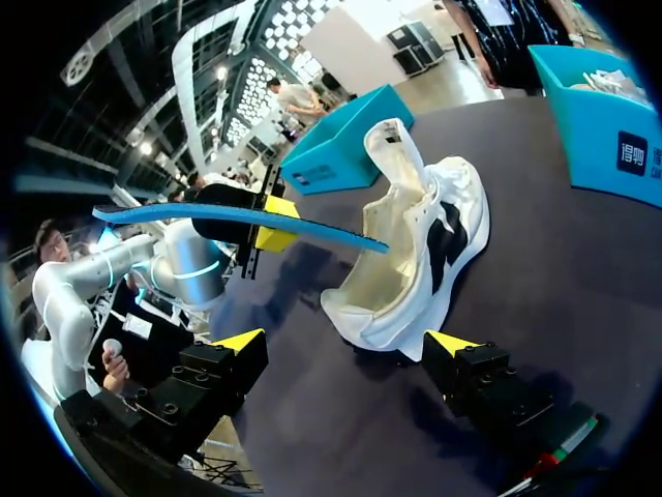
> How far apart are the point at [288, 228] and the point at [397, 389] in real space, point to point? In cm, please.
Going straight from the point at [288, 228] to the point at [397, 389] covers 20.6 centimeters.
> Depth estimate for the point at [396, 244], please. In cm, please.
Relative to the camera, the point at [396, 244] sits at a depth of 22.9 centimeters.
> depth from camera for the point at [397, 389]
In cm, please.
The point at [397, 389] is at a depth of 20.5 centimeters.
> Camera-to-point at [354, 127] range? In cm, please.
From the viewpoint of this photo, the point at [354, 127] is 42.2 centimeters away.
> what is distance of the point at [288, 422] to the camera
In cm, please.
The camera is separated from the point at [288, 422] by 26.1 centimeters.
> Along the viewing direction, how far away is the point at [253, 90]? In cm, please.
Seen from the camera, the point at [253, 90] lies at a depth of 486.7 centimeters.
> Compute the depth of the point at [288, 228] in camera coordinates. In cm, please.
The z-distance from the camera to the point at [288, 228] is 13.0 centimeters.
